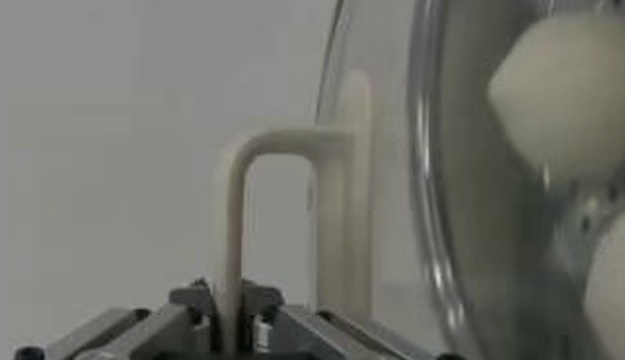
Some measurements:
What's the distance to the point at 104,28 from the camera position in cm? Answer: 50.9 cm
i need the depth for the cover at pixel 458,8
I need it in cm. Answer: 33.2 cm
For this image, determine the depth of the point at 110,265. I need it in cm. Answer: 51.7 cm
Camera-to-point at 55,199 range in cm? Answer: 50.5 cm
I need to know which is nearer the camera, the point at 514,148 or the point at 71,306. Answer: The point at 514,148
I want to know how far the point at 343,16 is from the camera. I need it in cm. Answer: 55.1 cm
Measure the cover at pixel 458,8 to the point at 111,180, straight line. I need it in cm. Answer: 31.2 cm
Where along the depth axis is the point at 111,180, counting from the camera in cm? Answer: 51.5 cm
